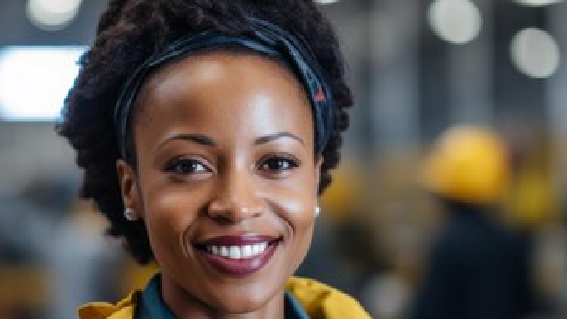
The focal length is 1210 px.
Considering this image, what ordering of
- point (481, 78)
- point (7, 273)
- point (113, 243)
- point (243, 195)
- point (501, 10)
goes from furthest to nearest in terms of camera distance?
point (501, 10) → point (481, 78) → point (7, 273) → point (113, 243) → point (243, 195)

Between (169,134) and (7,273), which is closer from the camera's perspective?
(169,134)

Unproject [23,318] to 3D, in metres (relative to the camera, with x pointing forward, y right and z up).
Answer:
(14.04, -3.05, -1.86)

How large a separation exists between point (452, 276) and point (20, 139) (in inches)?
1197

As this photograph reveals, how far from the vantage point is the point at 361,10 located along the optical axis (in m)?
26.9

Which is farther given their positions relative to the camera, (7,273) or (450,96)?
(450,96)

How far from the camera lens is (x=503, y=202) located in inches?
460

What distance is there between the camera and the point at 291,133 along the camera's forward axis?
1612 mm

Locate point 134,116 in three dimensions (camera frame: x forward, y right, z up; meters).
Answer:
(1.63, -0.20, 0.06)

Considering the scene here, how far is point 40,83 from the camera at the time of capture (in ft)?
21.4

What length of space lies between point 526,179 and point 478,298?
25.3 feet

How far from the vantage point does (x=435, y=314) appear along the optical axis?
5966mm

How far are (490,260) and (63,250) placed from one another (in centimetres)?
423

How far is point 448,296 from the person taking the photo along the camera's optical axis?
19.6ft

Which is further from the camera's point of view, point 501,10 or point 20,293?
point 501,10

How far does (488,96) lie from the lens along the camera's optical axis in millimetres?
17613

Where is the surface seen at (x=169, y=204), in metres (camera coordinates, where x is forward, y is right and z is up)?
(1.56, -0.15, -0.06)

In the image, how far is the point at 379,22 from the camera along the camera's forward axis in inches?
1066

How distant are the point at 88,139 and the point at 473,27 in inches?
811

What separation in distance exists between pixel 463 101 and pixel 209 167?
22.4 metres

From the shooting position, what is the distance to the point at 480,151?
6297 millimetres

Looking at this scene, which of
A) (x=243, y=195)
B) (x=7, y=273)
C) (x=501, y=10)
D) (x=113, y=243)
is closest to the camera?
(x=243, y=195)

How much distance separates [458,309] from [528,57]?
21.2 meters
